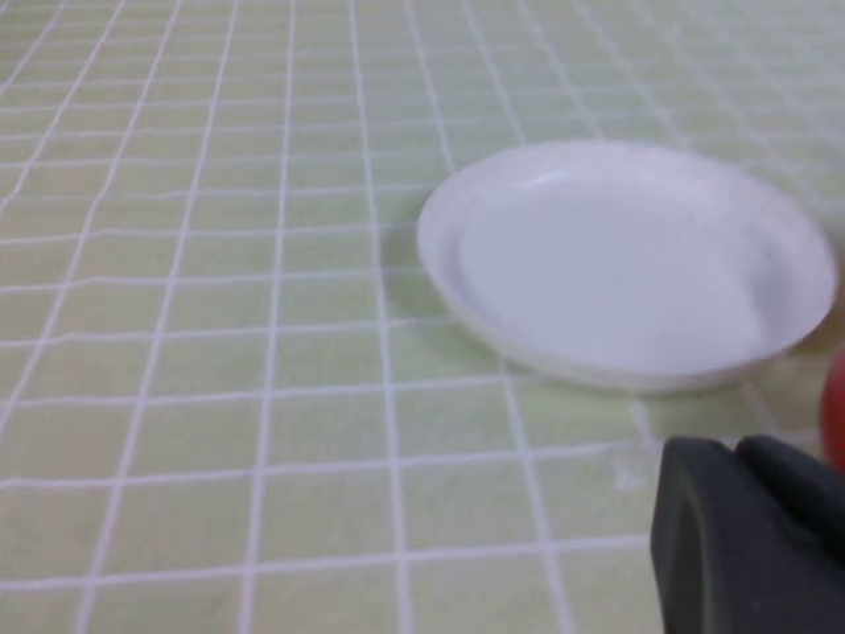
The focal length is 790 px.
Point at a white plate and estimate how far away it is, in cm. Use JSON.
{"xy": [614, 264], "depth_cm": 38.3}
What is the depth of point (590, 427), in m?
0.305
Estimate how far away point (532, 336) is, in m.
0.342
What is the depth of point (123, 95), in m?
0.539
